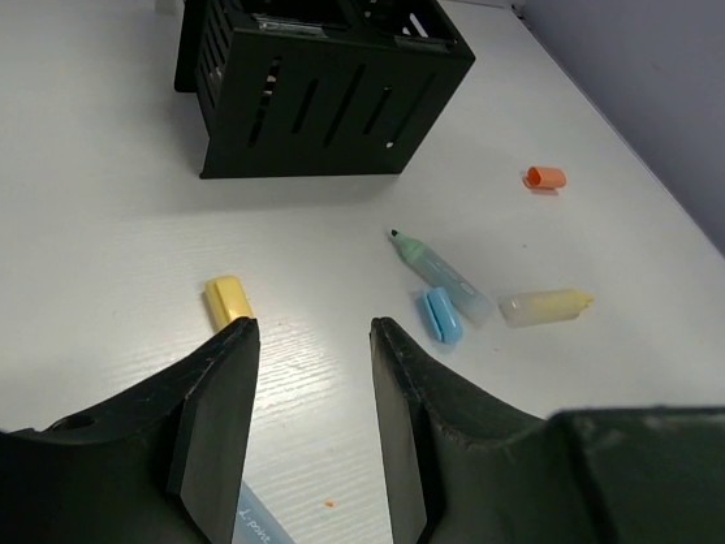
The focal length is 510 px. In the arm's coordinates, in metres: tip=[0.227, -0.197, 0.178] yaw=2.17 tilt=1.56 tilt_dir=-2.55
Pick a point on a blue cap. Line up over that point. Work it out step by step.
Blue cap: at (443, 320)
Where the gripper would land: (214, 482)
Offset right in the picture ≈ 0.149 m
Offset up in the picture ≈ 0.124 m
Picture right, in the arm's axes = (cos(yaw), sin(yaw)) = (cos(2.17), sin(2.17)) = (-0.564, 0.826)
Picture up, in the arm's axes = (-sin(yaw), cos(yaw)) = (-0.826, -0.564)
Move = offset right * picture right + offset up * picture up = 0.149 * (-0.564, 0.826) + 0.124 * (-0.826, -0.564) = (-0.186, 0.053) m
New position = tip + move = (0.227, -0.197) + (-0.186, 0.053) = (0.041, -0.144) m
Length of the move = sqrt((-0.186)^2 + 0.053^2) = 0.193 m
Lined up already (within 0.02 m)? 0.193 >= 0.02, so no
